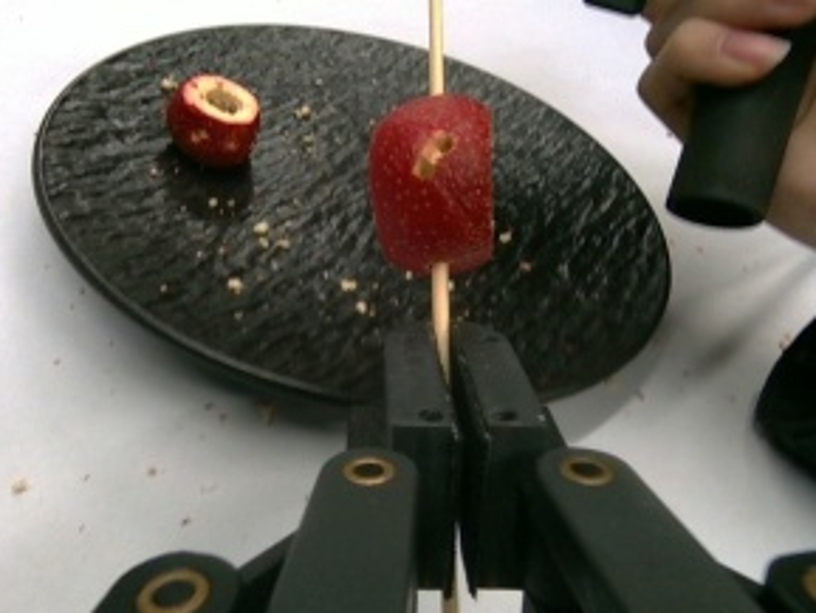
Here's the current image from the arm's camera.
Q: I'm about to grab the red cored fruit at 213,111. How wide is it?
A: roughly 2.7 centimetres
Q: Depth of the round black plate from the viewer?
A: roughly 17.7 centimetres
